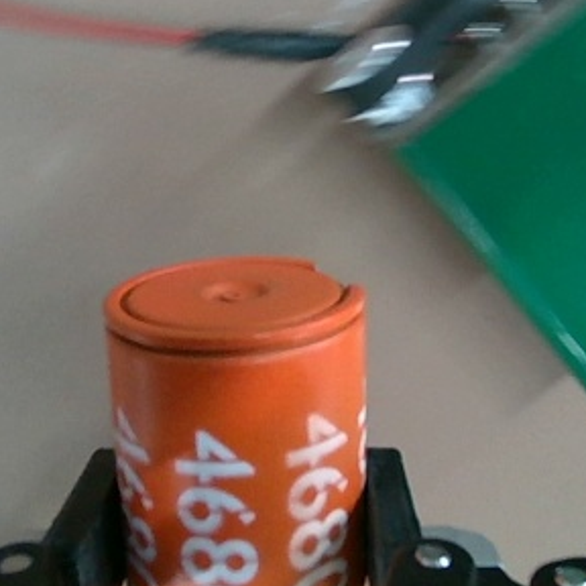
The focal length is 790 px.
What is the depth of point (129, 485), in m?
0.133
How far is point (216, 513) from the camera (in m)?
0.124
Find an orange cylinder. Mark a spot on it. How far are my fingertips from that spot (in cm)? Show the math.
Where the fingertips would meet: pixel (247, 490), depth ≈ 16.4 cm
Orange cylinder: pixel (235, 350), depth ≈ 11.9 cm
Forward = object depth - fingertip depth = 11.9 - 16.4 = -4.5 cm
Right of the fingertips ≈ 0.1 cm
Down from the fingertips ≈ -3.8 cm
Total distance = √(forward² + right² + down²) = √((-4.5)² + 0.1² + (-3.8)²) = 5.9 cm
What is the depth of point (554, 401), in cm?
36.8
